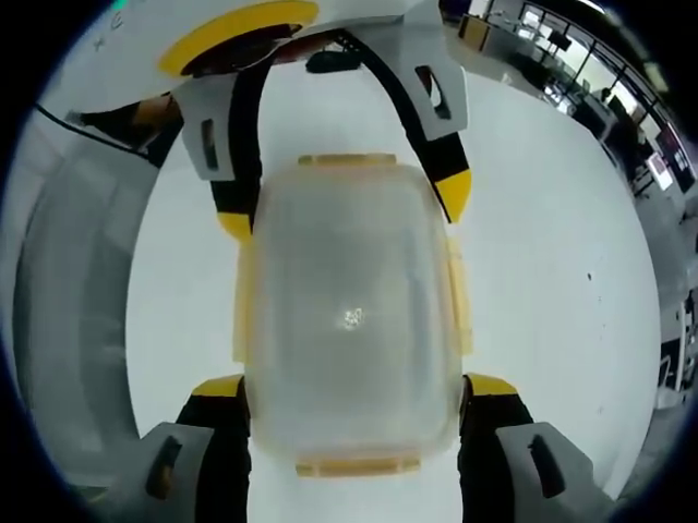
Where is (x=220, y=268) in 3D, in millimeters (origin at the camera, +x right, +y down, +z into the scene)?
(-120, 1, 184)

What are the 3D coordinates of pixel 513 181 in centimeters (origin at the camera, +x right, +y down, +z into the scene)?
(20.4, -11.1, 22.9)

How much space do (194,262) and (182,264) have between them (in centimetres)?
1.7

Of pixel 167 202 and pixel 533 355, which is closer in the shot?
pixel 533 355

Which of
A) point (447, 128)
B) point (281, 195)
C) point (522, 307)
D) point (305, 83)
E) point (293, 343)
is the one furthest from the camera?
point (305, 83)

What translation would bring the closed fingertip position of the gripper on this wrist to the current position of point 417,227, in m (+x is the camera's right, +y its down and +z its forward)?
(0.029, -0.082, 0.015)

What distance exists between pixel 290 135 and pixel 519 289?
0.997 ft

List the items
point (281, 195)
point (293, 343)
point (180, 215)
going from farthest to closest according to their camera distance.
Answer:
1. point (180, 215)
2. point (281, 195)
3. point (293, 343)

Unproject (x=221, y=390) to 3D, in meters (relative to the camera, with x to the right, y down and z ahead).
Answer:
(-0.056, 0.052, 0.076)

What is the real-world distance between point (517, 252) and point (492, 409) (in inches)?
7.60

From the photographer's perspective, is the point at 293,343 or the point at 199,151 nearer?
the point at 199,151

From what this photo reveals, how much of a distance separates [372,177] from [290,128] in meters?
0.171

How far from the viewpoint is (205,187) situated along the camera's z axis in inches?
8.36

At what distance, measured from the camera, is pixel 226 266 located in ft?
0.607

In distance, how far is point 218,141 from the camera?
7.9 centimetres

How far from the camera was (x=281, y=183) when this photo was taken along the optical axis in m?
0.150

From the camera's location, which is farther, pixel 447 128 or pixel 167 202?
pixel 167 202

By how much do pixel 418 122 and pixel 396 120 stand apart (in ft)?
0.721

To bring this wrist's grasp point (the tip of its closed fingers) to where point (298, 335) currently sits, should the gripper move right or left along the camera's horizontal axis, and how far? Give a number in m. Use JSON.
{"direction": "left", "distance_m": 0.044}

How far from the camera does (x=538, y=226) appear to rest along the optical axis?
0.211 metres

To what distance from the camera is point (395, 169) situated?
15.0cm

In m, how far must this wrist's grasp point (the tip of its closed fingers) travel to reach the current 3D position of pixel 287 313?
0.058

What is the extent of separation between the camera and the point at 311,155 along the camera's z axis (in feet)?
0.739

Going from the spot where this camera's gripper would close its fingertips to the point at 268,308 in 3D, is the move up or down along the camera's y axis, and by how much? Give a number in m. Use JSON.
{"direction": "up", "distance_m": 0.031}

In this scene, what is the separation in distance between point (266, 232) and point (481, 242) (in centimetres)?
19.0

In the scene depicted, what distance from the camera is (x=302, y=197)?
14.7cm

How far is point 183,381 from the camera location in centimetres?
15.0
